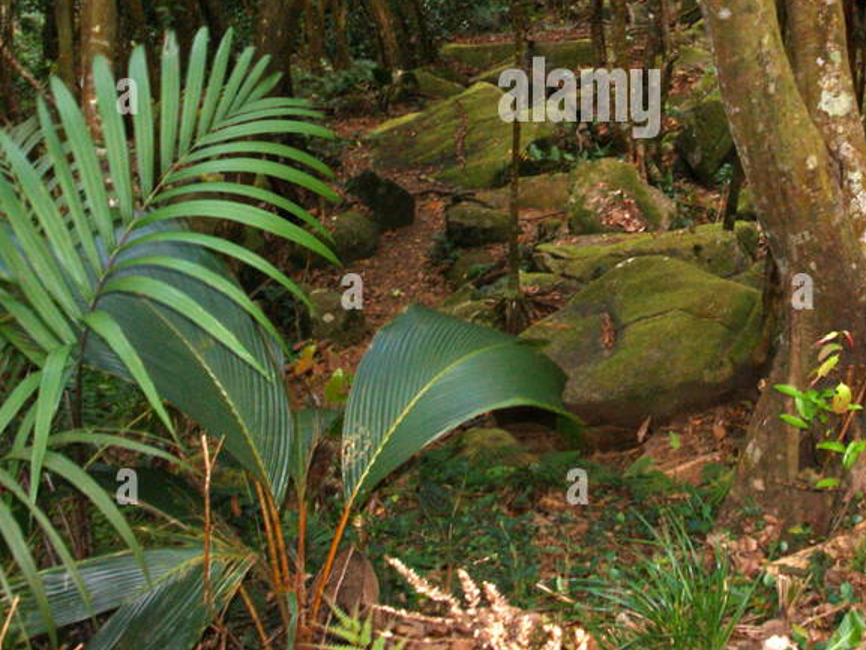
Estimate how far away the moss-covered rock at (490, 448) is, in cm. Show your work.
Opposite edges: (457, 446), (532, 457)
Physical size ≈ 30.5 cm
Apparent size = √((532 − 457)² + (457 − 446)²) = 76 px
Focal length ≈ 1250 px
Distance from the camera = focal length × physical size ÷ apparent size = 1250 × 30.5 ÷ 76 = 501.6 cm
